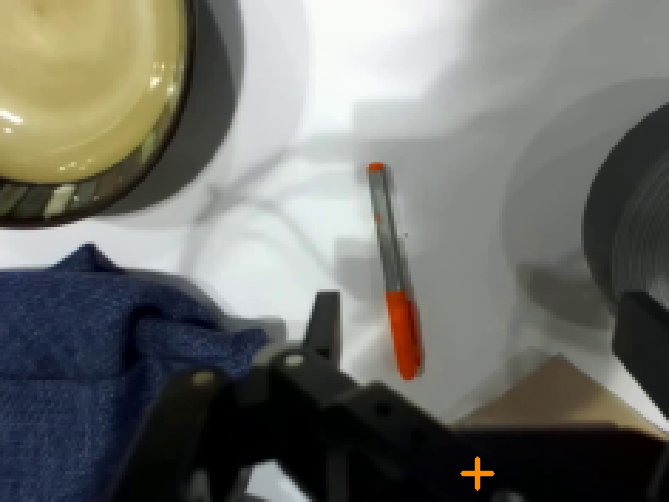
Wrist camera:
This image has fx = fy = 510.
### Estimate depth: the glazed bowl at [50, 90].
Approx. 11 inches.

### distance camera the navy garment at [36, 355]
Approx. 13 inches.

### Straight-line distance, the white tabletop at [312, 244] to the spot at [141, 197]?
Approx. 4 inches.

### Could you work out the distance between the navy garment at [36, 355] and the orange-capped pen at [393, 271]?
Approx. 9 inches.

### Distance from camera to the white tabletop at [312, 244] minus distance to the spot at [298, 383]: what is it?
Approx. 8 inches.

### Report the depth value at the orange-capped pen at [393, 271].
Approx. 12 inches.

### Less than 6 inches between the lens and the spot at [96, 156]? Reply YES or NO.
NO.

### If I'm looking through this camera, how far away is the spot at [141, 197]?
Approx. 13 inches.

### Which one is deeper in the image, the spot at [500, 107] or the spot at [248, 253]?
The spot at [248, 253].

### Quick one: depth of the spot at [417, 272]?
Approx. 13 inches.

